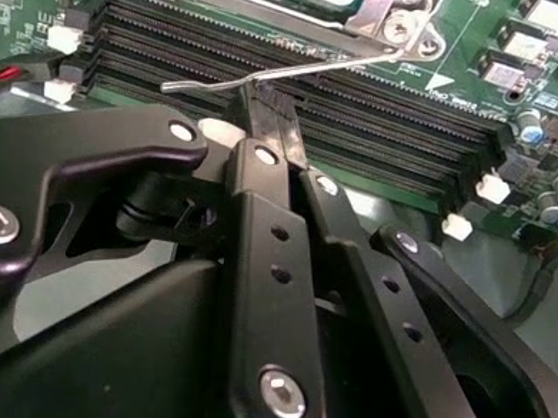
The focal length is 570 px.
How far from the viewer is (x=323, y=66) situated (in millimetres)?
177

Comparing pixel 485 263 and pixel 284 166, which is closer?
pixel 284 166

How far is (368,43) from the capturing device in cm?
17.1

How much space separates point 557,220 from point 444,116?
5.8 cm

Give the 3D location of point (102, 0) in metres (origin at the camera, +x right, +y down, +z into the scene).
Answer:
(-0.054, -0.063, 0.162)

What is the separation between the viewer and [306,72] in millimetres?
177

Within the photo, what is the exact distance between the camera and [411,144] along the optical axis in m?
0.20

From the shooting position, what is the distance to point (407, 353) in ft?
0.28

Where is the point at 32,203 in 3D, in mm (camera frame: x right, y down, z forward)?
(-34, -1, 75)

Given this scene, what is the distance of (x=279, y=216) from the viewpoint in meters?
0.10

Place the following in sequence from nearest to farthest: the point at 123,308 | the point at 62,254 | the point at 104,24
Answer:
the point at 123,308, the point at 62,254, the point at 104,24

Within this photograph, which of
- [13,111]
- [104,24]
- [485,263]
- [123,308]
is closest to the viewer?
[123,308]

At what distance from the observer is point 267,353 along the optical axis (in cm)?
7.0

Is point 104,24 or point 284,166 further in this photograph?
point 104,24

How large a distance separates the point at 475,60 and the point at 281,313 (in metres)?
0.13

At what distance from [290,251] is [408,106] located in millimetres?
109

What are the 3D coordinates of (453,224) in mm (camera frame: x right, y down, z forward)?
(58, 5, 199)

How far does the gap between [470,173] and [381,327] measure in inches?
4.70

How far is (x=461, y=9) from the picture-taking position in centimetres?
16.3

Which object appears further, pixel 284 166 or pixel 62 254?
pixel 284 166

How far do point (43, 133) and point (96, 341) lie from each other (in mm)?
39

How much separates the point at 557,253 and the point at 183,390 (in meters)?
0.17

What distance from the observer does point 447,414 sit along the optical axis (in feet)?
0.25
